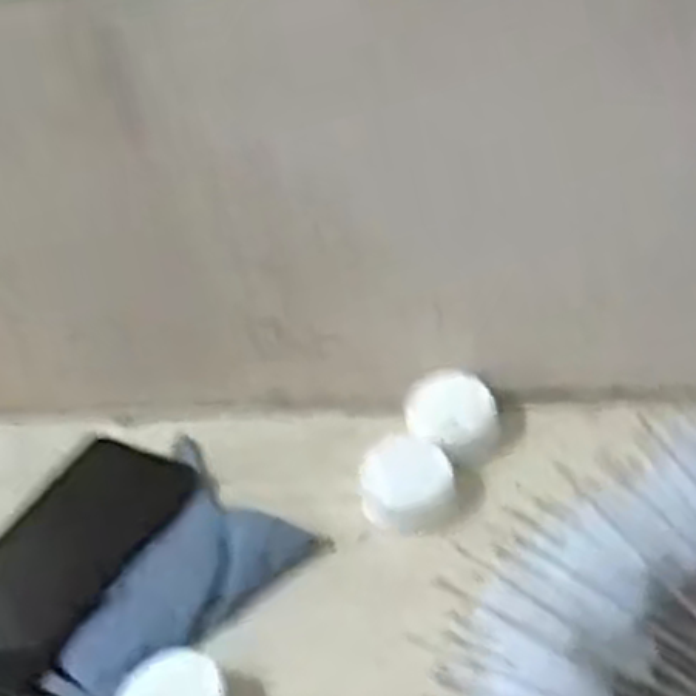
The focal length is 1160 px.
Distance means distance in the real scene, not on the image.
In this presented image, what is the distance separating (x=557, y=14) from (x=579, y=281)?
0.485ft

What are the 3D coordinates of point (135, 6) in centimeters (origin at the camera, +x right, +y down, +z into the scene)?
(-9.2, -14.9, 52.8)

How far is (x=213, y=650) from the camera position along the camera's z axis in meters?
0.564

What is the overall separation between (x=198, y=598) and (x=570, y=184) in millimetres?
279

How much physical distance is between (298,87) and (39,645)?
31.0 cm

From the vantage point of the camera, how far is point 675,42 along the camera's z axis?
0.519 meters

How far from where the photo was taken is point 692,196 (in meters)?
0.573

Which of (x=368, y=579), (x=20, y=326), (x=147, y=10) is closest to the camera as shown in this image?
(x=147, y=10)

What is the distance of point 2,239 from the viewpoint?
2.030ft

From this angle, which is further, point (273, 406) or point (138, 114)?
point (273, 406)

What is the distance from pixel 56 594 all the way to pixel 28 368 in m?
0.140

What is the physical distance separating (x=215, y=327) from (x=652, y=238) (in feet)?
0.793

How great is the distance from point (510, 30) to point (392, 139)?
0.077 m

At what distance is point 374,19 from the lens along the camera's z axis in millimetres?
536

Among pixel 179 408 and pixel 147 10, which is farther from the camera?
pixel 179 408

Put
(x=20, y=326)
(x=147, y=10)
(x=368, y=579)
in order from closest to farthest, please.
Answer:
(x=147, y=10)
(x=368, y=579)
(x=20, y=326)

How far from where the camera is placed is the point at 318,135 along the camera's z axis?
566 mm

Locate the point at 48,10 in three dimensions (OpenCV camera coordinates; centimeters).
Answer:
(-13.1, -14.8, 53.3)

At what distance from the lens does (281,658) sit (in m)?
0.566

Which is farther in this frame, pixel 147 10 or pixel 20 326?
pixel 20 326

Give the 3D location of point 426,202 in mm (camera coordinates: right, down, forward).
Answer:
(40, -73, 587)

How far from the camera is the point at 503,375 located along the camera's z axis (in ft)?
2.126

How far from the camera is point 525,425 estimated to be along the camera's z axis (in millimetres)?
649
